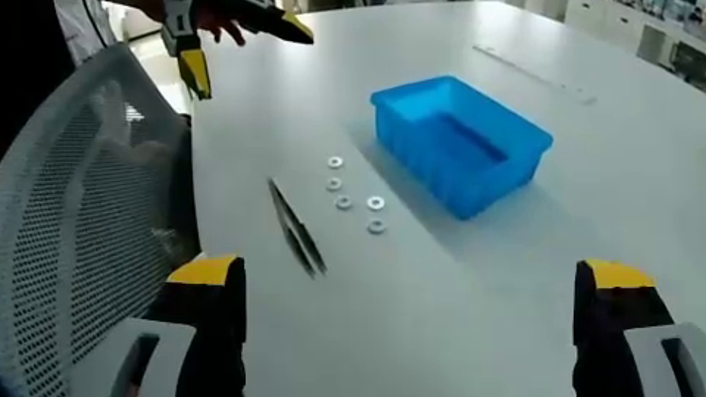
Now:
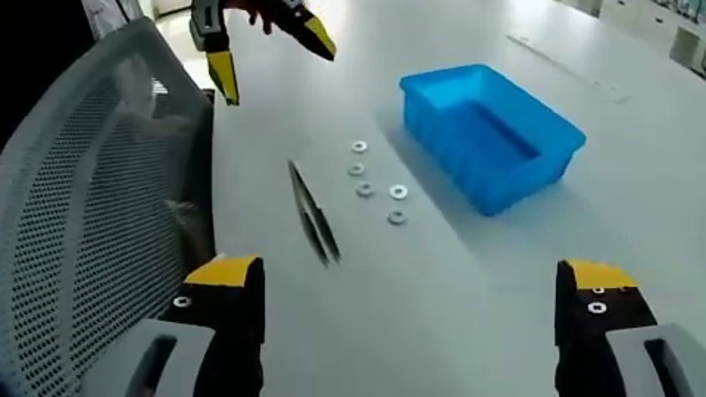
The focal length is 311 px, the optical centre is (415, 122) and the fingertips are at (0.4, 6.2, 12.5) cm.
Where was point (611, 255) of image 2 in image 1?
[597, 250]
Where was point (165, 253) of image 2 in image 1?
[154, 277]
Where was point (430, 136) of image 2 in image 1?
[403, 147]
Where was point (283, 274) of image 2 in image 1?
[267, 283]
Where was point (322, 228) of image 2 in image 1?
[305, 242]
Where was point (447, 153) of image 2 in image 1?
[420, 163]
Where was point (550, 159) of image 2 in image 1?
[520, 162]
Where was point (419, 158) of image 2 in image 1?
[394, 169]
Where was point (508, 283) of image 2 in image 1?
[486, 283]
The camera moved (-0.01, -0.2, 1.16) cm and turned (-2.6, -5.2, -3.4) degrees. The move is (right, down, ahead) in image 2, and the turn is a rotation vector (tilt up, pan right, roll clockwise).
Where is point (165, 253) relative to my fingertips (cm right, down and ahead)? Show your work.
Same point in image 1: (154, 277)
Lens distortion: too large to triangulate
Estimated depth ≈ 16.8 cm
Right of the camera ≈ -19.5 cm
Down from the camera ≈ 10.3 cm
Offset = (right, down, depth) − fingertips = (-19.5, 10.3, 16.8) − (0.4, 6.2, 12.5) = (-19.9, 4.1, 4.3) cm
Is that point where the fingertips would close? no
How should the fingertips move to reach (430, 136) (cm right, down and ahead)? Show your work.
Same point in image 1: (403, 147)
Lens distortion: small
Corrected for the turn = (403, 147) rotated by (2.6, 5.2, 3.4) degrees = (430, 133)
Shift in y = 133 − 136 = -3 px, too small to triangulate
Estimated depth ≈ 30.1 cm
Right of the camera = (x − centre x) × depth / focal length = (430 − 415) × 30.1 / 311 = 1.5 cm
Down from the camera = (y − centre y) × depth / focal length = (136 − 122) × 30.1 / 311 = 1.4 cm
Offset = (right, down, depth) − fingertips = (1.5, 1.4, 30.1) − (0.4, 6.2, 12.5) = (1.1, -4.8, 17.6) cm
Is that point where the fingertips would close? no
